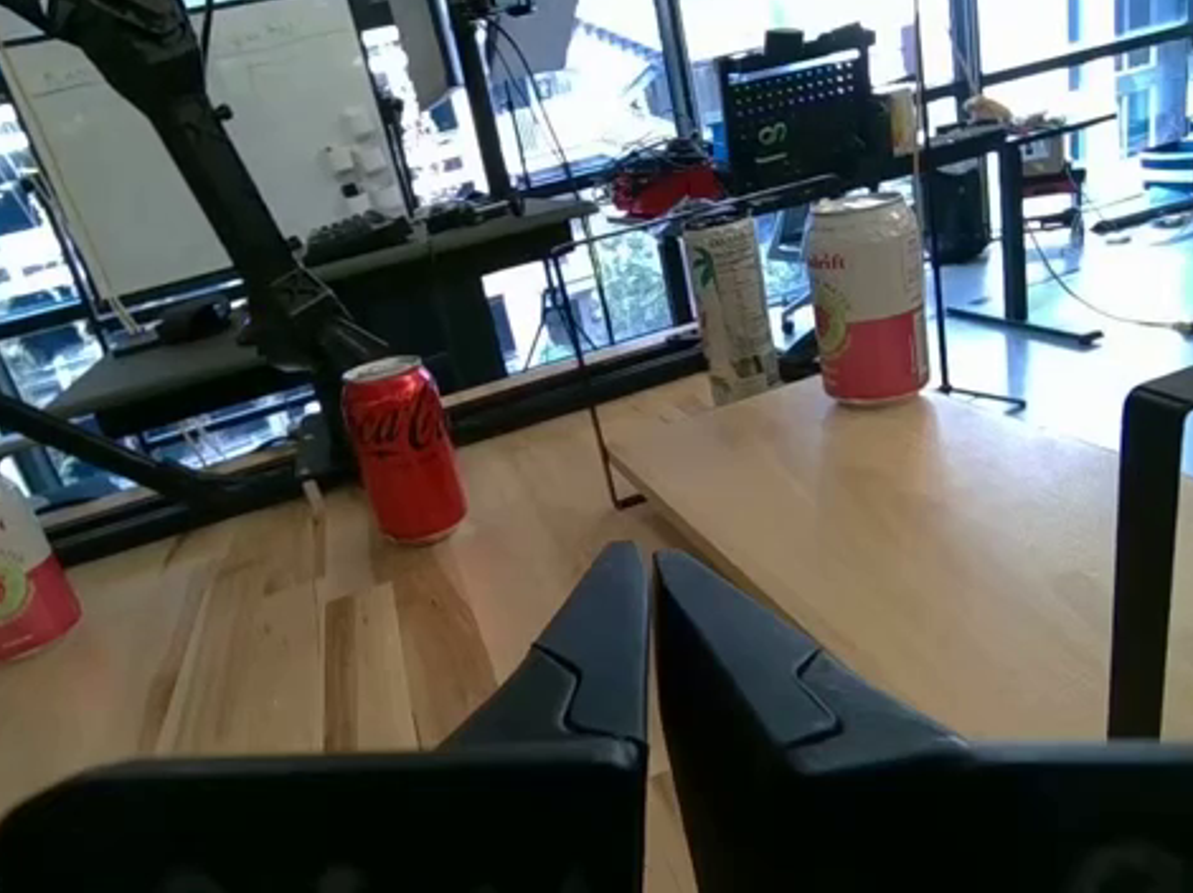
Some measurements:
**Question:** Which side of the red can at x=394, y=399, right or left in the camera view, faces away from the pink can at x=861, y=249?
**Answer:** left

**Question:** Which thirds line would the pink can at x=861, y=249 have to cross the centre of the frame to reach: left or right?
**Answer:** left

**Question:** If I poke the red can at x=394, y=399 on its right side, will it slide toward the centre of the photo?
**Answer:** no

